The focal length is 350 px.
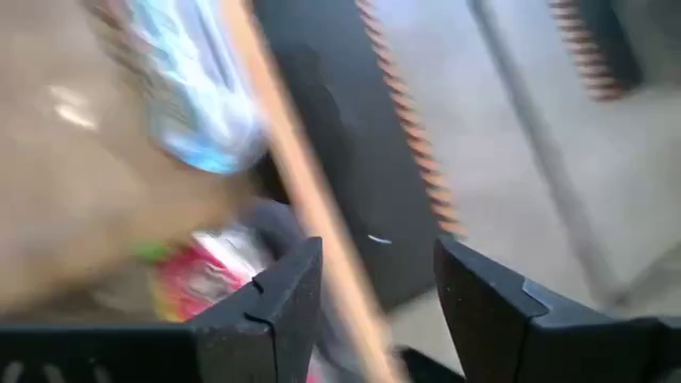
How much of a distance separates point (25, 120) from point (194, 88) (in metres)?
0.16

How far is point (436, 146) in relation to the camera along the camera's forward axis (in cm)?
131.9

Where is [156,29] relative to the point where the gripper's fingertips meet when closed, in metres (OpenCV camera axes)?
(-0.086, -0.084, 0.027)

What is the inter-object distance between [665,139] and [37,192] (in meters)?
2.47

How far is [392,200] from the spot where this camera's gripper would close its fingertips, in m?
0.93

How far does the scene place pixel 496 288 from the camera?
0.232 feet

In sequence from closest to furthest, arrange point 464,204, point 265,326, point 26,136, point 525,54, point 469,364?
1. point 265,326
2. point 469,364
3. point 26,136
4. point 464,204
5. point 525,54

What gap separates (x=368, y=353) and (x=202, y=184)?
0.16 m

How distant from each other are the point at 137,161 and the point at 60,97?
0.06 meters

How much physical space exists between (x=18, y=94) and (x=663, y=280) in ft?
7.40

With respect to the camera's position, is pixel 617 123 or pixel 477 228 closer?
pixel 477 228

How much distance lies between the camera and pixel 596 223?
153.2cm

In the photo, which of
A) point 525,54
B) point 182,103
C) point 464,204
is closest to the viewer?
point 182,103

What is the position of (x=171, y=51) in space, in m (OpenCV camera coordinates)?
(-0.070, -0.057, 0.138)

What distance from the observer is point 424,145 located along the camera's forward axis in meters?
1.30

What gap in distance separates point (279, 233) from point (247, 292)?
0.17 metres

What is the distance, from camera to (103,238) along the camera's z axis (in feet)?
0.71

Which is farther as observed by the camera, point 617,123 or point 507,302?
point 617,123

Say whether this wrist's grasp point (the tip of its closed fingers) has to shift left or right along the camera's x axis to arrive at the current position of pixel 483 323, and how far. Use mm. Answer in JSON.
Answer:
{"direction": "right", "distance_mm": 19}

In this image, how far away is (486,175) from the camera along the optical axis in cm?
137.3

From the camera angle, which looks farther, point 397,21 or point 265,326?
point 397,21

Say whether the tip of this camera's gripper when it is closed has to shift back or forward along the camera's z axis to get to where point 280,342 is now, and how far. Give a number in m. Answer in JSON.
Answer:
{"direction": "back", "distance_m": 0.045}

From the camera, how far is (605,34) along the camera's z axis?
178.4 centimetres

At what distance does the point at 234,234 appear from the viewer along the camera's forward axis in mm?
242

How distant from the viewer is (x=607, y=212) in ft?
5.14

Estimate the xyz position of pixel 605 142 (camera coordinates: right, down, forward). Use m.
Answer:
(1.250, -0.247, 1.645)

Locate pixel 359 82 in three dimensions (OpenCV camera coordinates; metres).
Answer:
(0.036, -0.304, 0.945)
